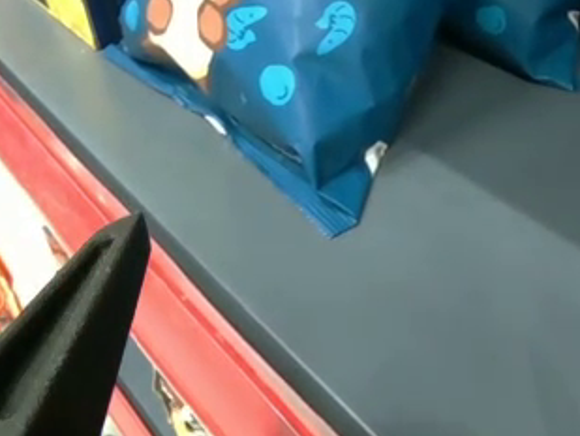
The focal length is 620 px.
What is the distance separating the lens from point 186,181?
0.296 m

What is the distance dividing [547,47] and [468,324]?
19.5 centimetres

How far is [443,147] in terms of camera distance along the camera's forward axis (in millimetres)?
305

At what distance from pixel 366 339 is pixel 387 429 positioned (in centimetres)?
3.7

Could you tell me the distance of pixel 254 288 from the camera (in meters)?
0.244

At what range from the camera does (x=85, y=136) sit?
330 millimetres

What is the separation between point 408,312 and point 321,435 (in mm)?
59

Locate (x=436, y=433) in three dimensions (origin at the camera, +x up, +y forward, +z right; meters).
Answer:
(-0.070, 0.193, 0.048)

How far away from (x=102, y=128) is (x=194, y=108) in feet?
0.159

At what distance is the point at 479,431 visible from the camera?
19.3cm

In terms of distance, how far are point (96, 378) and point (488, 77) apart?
1.027ft

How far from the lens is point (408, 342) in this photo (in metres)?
0.220

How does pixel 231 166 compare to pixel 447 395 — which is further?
pixel 231 166

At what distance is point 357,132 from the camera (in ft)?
0.879

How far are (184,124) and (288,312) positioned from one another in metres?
0.137

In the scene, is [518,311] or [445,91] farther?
[445,91]

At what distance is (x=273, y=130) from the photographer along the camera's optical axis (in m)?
0.267

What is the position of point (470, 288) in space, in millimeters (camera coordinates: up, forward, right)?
(-28, 237, 71)

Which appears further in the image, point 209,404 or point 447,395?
point 209,404

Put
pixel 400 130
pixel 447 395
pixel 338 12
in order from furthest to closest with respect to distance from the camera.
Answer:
pixel 400 130 → pixel 338 12 → pixel 447 395

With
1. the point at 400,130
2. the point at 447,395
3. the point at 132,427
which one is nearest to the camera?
the point at 447,395

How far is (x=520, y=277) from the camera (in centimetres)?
24.0

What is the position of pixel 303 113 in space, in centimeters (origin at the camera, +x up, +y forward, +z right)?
(4.2, 25.5, 0.6)
